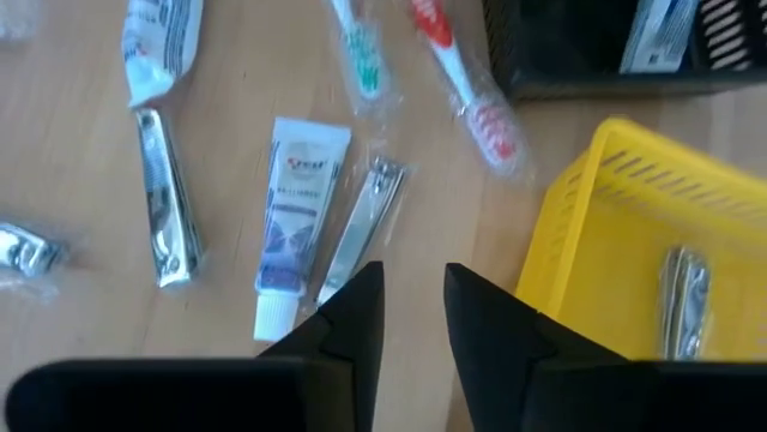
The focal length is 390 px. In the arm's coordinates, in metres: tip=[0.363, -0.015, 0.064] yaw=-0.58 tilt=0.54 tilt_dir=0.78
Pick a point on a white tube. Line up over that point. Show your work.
White tube: at (295, 210)
Spot straight below the gripper: (385, 279)
Gap right in the picture ≈ -0.041 m
Gap up in the picture ≈ 0.029 m
Picture right, in the arm's axes = (cos(yaw), sin(yaw)) = (cos(-0.58), sin(-0.58)) = (0.836, -0.548)
Picture up, in the arm's axes = (-sin(yaw), cos(yaw)) = (0.548, 0.836)
Move = gap right · picture right + gap up · picture up = -0.041 · (0.836, -0.548) + 0.029 · (0.548, 0.836) = (-0.018, 0.047) m
Target = tip + move = (0.363, -0.015) + (-0.018, 0.047) = (0.345, 0.032) m
Length of the move = √((-0.018)² + 0.047²) = 0.050 m
Lined up before the move (within 0.02 m)? 0.050 ≥ 0.02, so no
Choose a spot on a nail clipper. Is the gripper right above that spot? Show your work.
Nail clipper: at (360, 227)
Spot straight below the gripper: (385, 279)
Gap right in the picture ≈ -0.012 m
Gap up in the picture ≈ 0.023 m
Picture right, in the arm's axes = (cos(yaw), sin(yaw)) = (cos(-0.58), sin(-0.58)) = (0.836, -0.548)
Picture up, in the arm's axes = (-sin(yaw), cos(yaw)) = (0.548, 0.836)
Move = gap right · picture right + gap up · picture up = -0.012 · (0.836, -0.548) + 0.023 · (0.548, 0.836) = (0.003, 0.026) m
Target = tip + move = (0.363, -0.015) + (0.003, 0.026) = (0.366, 0.011) m
Length of the move = √(0.003² + 0.026²) = 0.026 m
Lined up (within 0.02 m)? 0.026 ≥ 0.02, so no
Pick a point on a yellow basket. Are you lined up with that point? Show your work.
Yellow basket: at (623, 227)
Spot straight below the gripper: (385, 279)
Gap right in the picture ≈ 0.125 m
Gap up in the picture ≈ 0.026 m
Picture right, in the arm's axes = (cos(yaw), sin(yaw)) = (cos(-0.58), sin(-0.58)) = (0.836, -0.548)
Picture up, in the arm's axes = (-sin(yaw), cos(yaw)) = (0.548, 0.836)
Move = gap right · picture right + gap up · picture up = 0.125 · (0.836, -0.548) + 0.026 · (0.548, 0.836) = (0.119, -0.047) m
Target = tip + move = (0.363, -0.015) + (0.119, -0.047) = (0.482, -0.062) m
Length of the move = √(0.119² + (-0.047)²) = 0.128 m
Lined up (within 0.02 m)? 0.128 ≥ 0.02, so no
